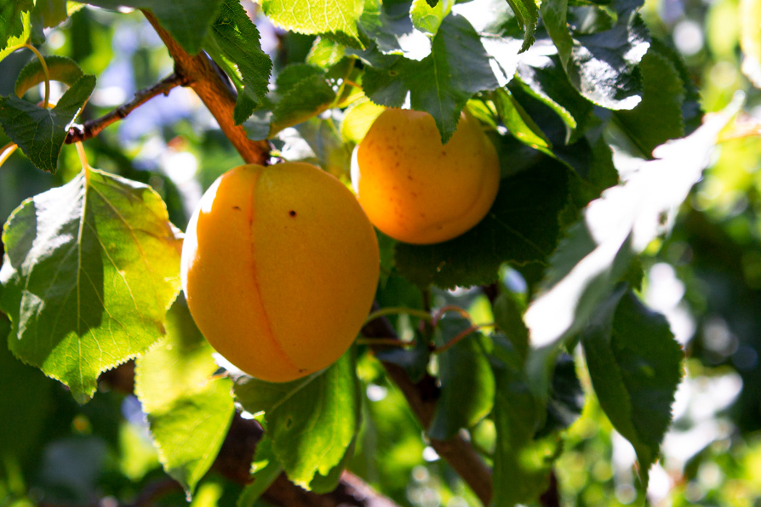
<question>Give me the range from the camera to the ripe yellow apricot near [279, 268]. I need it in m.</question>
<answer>Relative to the camera, the ripe yellow apricot near [279, 268] sits at a depth of 0.295 metres.</answer>
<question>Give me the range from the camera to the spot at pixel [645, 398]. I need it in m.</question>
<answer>Relative to the camera, the spot at pixel [645, 398] sits at a depth of 0.340 metres.</answer>
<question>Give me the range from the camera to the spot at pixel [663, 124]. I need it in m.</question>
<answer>Relative to the camera, the spot at pixel [663, 124] sits at a depth of 0.333 metres.</answer>
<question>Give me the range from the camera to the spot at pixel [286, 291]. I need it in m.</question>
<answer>Relative to the camera, the spot at pixel [286, 291] sits at a depth of 0.294 metres.</answer>
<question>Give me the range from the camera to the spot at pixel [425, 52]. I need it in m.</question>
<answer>Relative to the camera, the spot at pixel [425, 52] sits at a depth of 0.304 metres.</answer>
